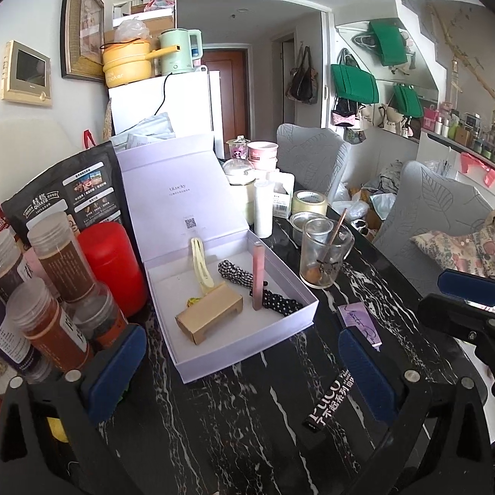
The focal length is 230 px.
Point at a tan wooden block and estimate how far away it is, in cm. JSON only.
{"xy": [208, 314], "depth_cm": 33.6}
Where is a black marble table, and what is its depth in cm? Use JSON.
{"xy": [248, 415], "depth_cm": 25.3}
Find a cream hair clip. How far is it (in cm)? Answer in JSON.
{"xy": [201, 267], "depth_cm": 42.7}
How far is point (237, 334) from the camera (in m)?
0.350
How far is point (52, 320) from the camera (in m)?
0.171
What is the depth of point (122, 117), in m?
0.808
